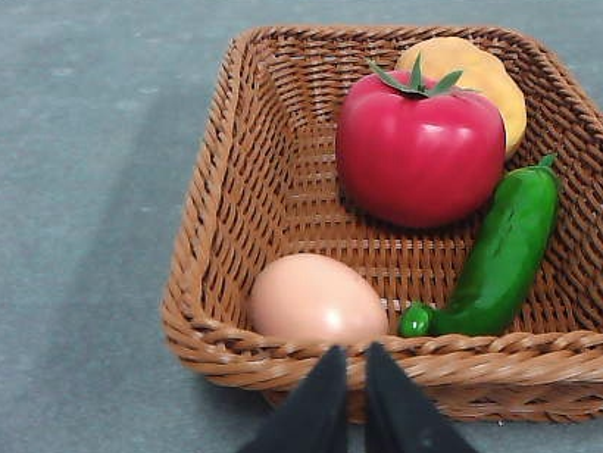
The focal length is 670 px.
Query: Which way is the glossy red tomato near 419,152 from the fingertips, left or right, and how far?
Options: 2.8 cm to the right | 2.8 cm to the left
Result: 2.8 cm to the right
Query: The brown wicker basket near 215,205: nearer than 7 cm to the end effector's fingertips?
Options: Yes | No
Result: No
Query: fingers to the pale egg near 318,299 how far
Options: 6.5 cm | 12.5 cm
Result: 12.5 cm
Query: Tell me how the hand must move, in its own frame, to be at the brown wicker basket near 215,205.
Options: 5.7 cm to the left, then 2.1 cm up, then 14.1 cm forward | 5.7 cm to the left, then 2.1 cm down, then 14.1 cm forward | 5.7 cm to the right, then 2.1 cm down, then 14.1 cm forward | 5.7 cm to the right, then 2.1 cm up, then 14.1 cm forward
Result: 5.7 cm to the left, then 2.1 cm down, then 14.1 cm forward
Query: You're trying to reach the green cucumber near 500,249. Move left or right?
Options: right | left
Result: right
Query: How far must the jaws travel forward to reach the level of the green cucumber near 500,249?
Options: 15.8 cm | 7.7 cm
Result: 15.8 cm
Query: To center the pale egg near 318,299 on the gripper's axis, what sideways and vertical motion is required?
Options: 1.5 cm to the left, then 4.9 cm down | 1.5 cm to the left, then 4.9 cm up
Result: 1.5 cm to the left, then 4.9 cm down
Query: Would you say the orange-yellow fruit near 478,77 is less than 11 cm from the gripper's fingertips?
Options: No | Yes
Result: No
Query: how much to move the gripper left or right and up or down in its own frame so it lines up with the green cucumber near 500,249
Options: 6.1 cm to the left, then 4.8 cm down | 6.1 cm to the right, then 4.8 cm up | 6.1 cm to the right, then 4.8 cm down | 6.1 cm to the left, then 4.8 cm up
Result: 6.1 cm to the right, then 4.8 cm down
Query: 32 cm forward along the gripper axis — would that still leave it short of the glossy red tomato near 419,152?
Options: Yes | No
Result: No
